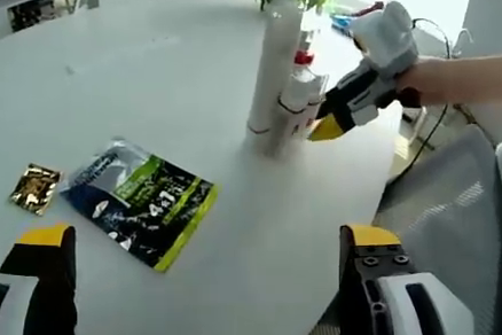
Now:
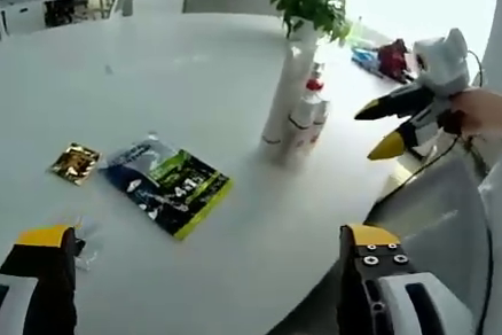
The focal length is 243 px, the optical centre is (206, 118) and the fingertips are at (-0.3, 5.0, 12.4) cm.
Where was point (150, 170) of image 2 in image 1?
[117, 186]
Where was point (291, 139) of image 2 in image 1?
[284, 126]
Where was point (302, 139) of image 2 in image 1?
[296, 124]
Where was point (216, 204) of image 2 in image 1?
[201, 219]
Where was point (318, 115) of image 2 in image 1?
[313, 94]
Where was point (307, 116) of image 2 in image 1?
[301, 97]
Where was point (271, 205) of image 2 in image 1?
[266, 210]
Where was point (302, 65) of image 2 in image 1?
[287, 36]
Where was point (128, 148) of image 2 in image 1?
[91, 161]
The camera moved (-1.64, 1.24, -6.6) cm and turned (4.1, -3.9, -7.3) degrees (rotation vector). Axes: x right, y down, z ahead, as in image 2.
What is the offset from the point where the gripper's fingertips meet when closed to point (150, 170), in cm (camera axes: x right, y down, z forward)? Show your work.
Match in image 1: (117, 186)
Lens distortion: too large to triangulate
Estimated depth ~ 32.6 cm
Right of the camera ~ -7.9 cm
Down from the camera ~ 7.2 cm
Offset = (right, down, depth) - fingertips = (-7.9, 7.2, 32.6) - (-0.3, 5.0, 12.4) = (-7.6, 2.2, 20.2) cm
If I closed now, would that point be between the fingertips? no
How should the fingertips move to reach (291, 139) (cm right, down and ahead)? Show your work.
Match in image 1: (284, 126)
Lens distortion: small
Without the rotation = (284, 126) rotated by (-4.1, 3.9, 7.3) degrees = (300, 155)
Parallax in y = 155 - 139 = 16 px
Pixels from centre = 155 - 118 = 37 px
Depth = (focal length * move down - pixels from centre * move ahead) / parallax = (243 * 1.24 - 37 * (-6.6)) / 16 = (301.32 - (-244.2)) / 16 = 545.52 / 16 = 34.1 cm
Right of the camera ~ 12.5 cm
Down from the camera ~ 3.1 cm
Offset = (right, down, depth) - fingertips = (12.5, 3.1, 34.1) - (-0.3, 5.0, 12.4) = (12.8, -1.9, 21.7) cm
If I closed now, would that point be between the fingertips? no
